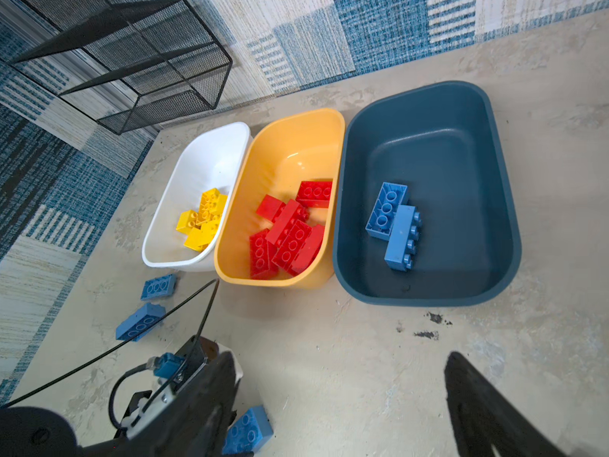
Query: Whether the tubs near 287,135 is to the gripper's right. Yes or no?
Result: no
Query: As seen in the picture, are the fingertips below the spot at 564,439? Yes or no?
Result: no
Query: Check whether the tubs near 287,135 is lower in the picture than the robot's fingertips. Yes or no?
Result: no
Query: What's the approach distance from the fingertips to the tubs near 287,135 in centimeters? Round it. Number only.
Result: 37
